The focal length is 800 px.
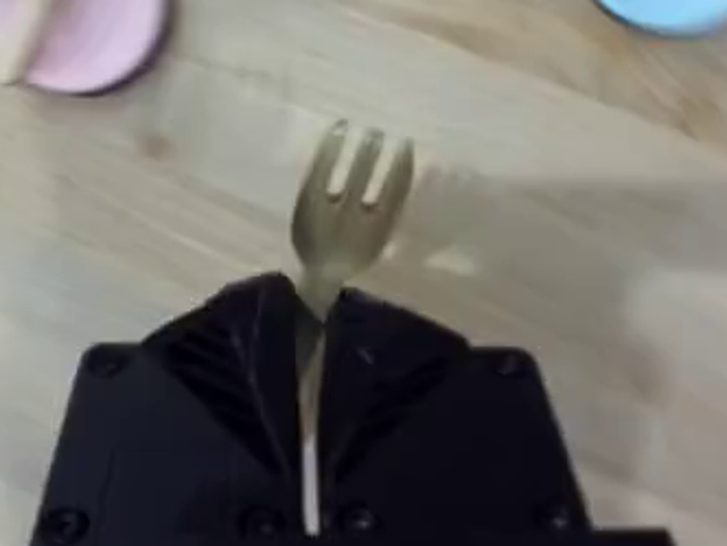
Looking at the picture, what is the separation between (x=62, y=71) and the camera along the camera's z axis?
1.089 ft

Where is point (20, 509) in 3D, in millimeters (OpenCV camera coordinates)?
(-154, 107, 352)

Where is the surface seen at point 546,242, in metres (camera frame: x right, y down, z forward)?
(0.074, -0.013, 0.333)

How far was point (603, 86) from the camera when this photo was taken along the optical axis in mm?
329

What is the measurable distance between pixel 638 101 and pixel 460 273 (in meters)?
0.098

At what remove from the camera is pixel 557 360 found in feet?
1.100

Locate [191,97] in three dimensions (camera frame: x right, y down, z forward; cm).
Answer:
(-7.4, -7.6, 33.9)

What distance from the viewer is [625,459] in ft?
1.101

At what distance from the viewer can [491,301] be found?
1.102 feet

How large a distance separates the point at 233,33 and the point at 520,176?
0.441ft

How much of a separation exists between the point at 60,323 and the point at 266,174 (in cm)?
11.3

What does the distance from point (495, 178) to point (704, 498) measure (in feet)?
0.502

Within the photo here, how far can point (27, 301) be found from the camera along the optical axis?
0.348 m

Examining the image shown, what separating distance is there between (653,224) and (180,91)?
0.204 meters

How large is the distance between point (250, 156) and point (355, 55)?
6.1 cm

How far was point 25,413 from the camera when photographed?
1.149ft

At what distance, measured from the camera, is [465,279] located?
336 millimetres

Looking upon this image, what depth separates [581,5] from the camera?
0.328 m
